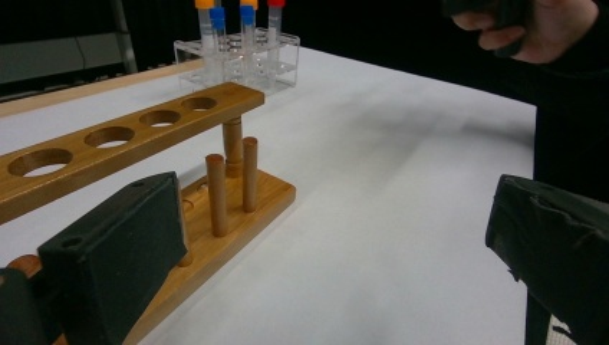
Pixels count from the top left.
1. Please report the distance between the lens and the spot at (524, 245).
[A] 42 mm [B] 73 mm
B
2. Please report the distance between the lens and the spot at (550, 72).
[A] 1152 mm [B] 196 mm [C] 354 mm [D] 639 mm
C
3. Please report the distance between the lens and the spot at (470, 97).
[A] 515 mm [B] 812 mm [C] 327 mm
A
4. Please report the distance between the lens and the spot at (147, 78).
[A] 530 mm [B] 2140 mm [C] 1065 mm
A
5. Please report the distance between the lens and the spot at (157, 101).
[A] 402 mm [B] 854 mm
A
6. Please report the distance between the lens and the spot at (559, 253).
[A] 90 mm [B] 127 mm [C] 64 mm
C
